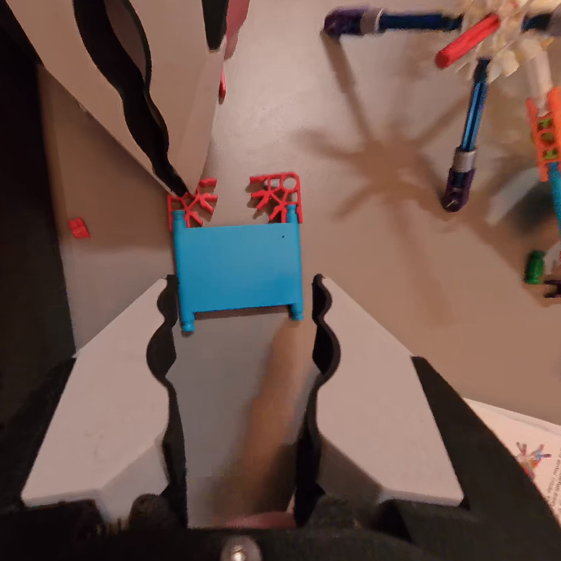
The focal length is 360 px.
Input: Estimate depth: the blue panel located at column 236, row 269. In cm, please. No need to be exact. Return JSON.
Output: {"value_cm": 17}
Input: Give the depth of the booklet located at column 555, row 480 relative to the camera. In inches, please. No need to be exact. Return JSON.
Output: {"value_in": 7}
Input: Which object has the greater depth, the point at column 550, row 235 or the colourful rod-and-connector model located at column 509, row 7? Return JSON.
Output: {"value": "point at column 550, row 235"}
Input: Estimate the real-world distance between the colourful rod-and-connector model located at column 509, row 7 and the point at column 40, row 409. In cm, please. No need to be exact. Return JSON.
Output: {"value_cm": 19}
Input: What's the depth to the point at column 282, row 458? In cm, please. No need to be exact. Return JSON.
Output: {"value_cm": 17}
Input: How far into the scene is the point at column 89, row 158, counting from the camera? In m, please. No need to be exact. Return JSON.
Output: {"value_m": 0.16}
